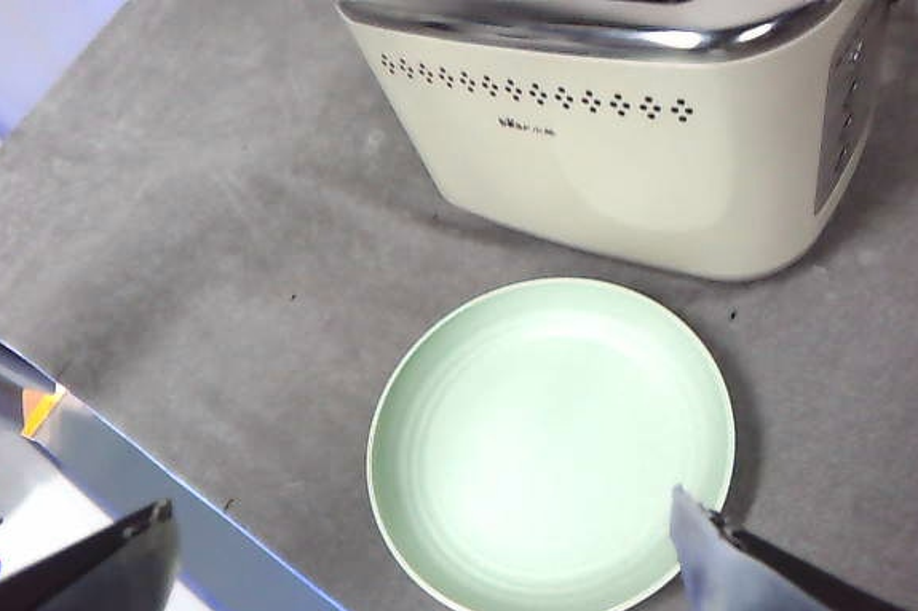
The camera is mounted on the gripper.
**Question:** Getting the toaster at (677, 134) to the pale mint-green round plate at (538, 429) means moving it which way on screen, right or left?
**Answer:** left

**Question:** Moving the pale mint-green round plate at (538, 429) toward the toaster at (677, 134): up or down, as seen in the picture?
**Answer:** up

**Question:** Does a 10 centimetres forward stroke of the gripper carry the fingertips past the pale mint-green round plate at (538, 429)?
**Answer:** Nope.

